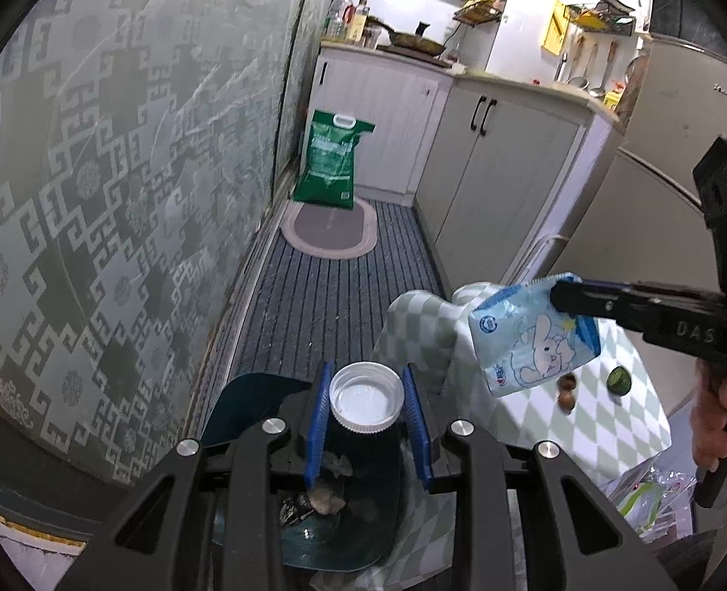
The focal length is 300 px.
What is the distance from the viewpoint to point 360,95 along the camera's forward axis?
41.84 inches

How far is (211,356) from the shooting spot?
0.505m

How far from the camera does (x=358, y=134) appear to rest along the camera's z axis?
1161 mm

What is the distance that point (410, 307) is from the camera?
32.7 cm

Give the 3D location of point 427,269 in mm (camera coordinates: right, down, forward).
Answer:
(243, -98, 1091)

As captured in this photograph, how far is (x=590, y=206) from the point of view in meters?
0.441

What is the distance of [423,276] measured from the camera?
41.36 inches

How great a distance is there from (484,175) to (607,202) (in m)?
0.423

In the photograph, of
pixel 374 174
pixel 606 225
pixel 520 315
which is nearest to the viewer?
pixel 520 315

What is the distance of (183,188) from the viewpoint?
0.998 ft

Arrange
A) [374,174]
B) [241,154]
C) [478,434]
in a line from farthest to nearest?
1. [374,174]
2. [241,154]
3. [478,434]

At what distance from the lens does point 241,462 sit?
0.061 meters

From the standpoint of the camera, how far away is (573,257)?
493mm

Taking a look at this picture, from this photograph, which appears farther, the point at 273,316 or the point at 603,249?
the point at 273,316

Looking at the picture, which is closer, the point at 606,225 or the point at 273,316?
the point at 606,225

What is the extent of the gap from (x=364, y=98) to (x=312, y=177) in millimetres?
429

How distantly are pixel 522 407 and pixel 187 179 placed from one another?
0.439 metres

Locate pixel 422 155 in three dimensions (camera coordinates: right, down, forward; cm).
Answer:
(27.7, -66.6, 126.6)

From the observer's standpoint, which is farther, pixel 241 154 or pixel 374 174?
pixel 374 174

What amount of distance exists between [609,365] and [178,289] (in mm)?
559

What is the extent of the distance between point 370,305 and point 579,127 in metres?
0.734

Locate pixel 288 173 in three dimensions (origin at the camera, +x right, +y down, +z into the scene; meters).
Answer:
(-0.338, -0.546, 1.207)

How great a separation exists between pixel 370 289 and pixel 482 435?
87.0cm
